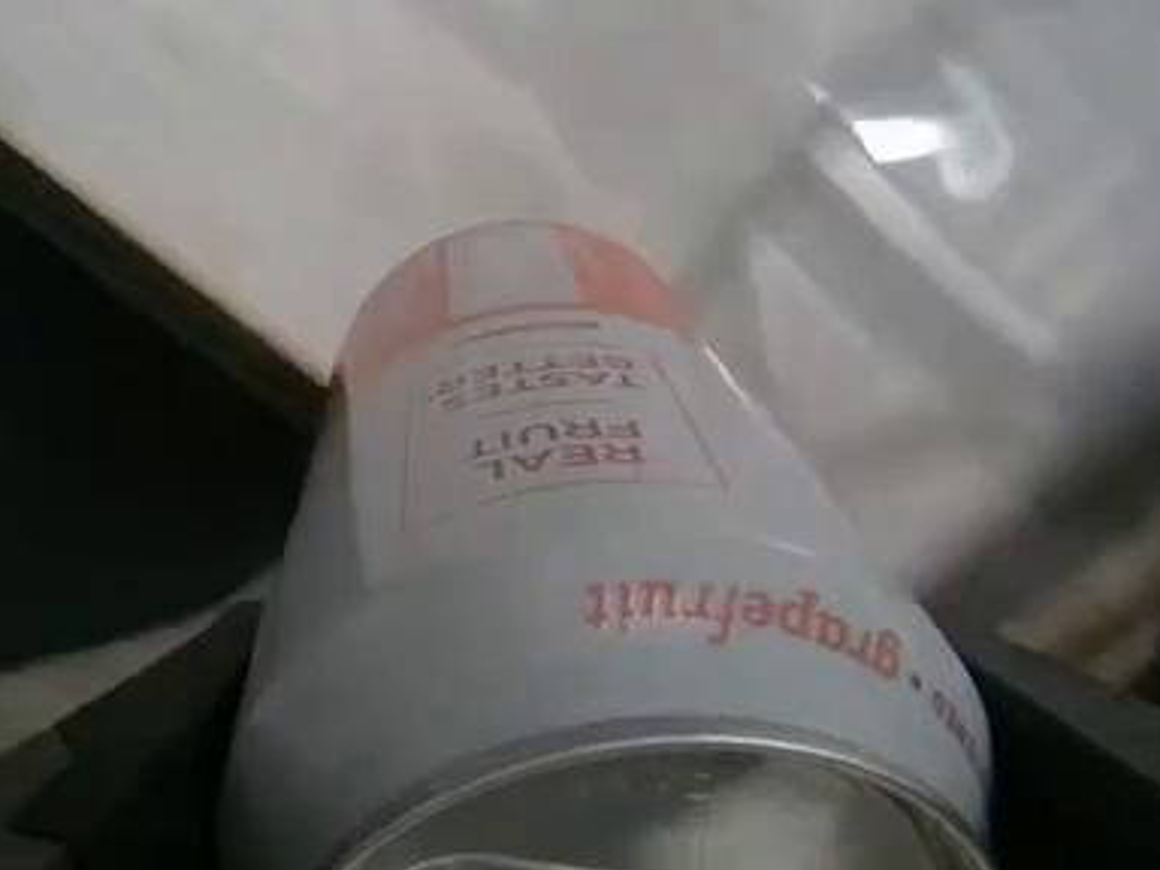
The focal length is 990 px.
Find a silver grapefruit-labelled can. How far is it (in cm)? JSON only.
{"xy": [608, 799], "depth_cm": 7.3}
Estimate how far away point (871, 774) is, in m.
0.07
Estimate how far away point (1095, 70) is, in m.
0.30
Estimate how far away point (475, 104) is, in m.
0.33
